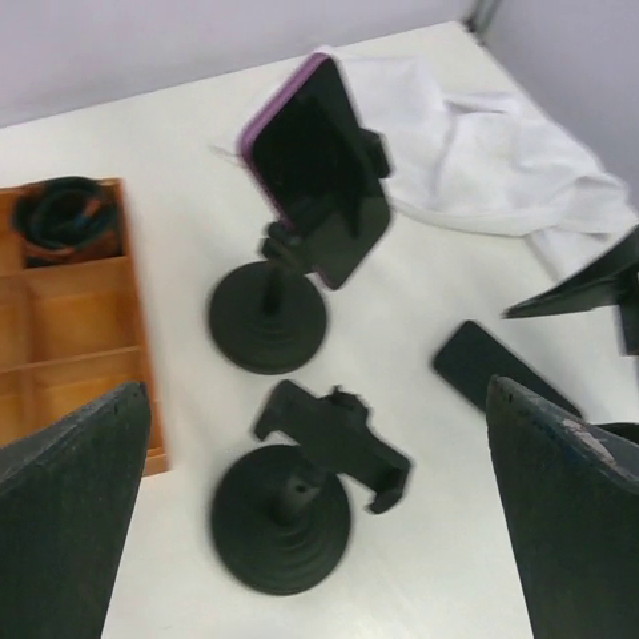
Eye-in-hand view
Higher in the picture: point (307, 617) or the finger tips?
the finger tips
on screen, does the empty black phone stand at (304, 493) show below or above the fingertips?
below
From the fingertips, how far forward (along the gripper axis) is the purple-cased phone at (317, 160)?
182 millimetres
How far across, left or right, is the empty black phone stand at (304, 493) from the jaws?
10 millimetres to the left
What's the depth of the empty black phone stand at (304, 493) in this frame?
330 millimetres
